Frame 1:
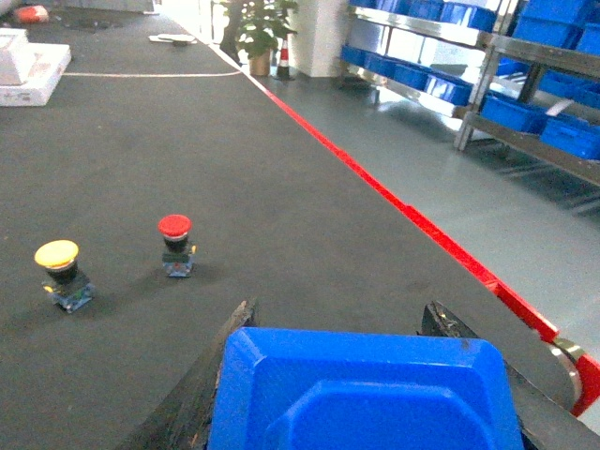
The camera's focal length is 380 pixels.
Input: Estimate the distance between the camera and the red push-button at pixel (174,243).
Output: approximately 46.5cm
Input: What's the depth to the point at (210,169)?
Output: approximately 78.0cm
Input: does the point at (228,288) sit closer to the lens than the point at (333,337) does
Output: no
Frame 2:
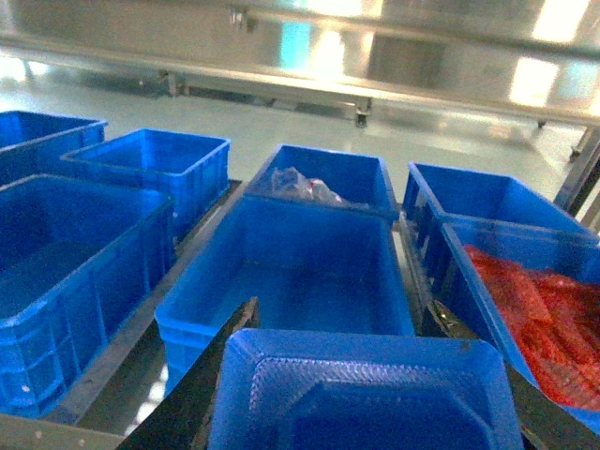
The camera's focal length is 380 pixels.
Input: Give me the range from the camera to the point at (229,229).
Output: approximately 72.9cm
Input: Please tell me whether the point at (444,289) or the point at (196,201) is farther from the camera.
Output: the point at (196,201)
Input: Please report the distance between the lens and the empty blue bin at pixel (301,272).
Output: approximately 85.2cm
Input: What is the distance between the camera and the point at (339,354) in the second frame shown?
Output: approximately 6.3cm
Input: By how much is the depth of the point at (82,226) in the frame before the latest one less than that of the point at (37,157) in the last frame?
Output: 41.2cm
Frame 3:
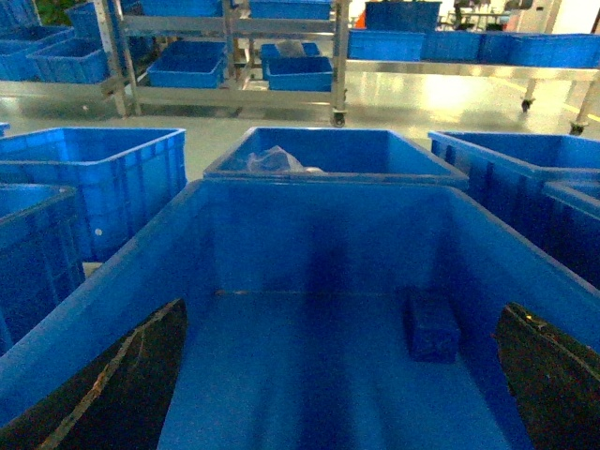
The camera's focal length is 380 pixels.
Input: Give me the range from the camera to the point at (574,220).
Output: approximately 43.5cm
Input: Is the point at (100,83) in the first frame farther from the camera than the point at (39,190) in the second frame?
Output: yes
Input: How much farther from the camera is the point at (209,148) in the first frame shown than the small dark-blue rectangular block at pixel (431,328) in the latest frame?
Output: 47.6cm
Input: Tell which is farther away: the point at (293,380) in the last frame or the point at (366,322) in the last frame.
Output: the point at (366,322) in the last frame
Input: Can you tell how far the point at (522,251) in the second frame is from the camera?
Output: approximately 82.4cm
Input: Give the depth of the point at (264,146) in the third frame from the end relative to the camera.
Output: approximately 90.3cm
